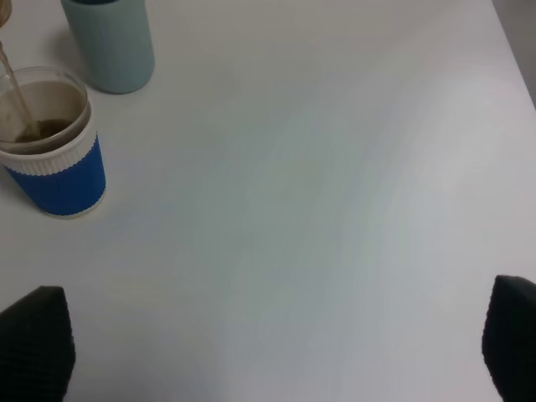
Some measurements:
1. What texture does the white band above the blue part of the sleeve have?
Fine vertical ridges
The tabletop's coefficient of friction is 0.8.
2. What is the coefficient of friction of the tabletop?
The tabletop's coefficient of friction is 0.8.
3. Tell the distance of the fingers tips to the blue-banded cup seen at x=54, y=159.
Roughly 24.5 cm.
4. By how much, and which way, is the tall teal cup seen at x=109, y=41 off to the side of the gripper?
Probably 12.9 cm to the left.
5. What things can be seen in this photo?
Two cups on a white tabletop, with a stream of brown liquid pouring into one, and two dark gripper tips at the edges.
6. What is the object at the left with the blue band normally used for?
Holding drinks
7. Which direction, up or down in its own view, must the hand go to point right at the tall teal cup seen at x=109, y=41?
Go up.
